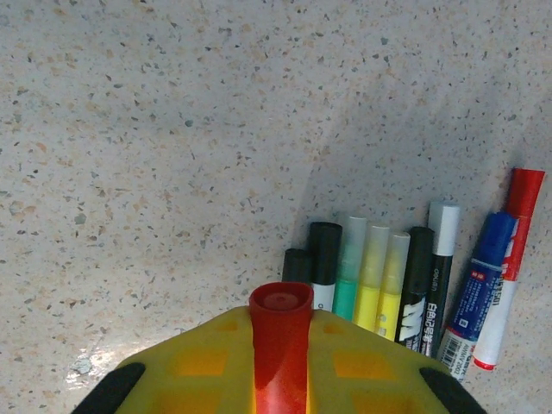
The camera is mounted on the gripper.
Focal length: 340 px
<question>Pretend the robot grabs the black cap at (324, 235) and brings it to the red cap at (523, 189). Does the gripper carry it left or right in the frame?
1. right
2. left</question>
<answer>1.</answer>
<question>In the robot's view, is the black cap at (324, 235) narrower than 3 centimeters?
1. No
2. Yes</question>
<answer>2.</answer>
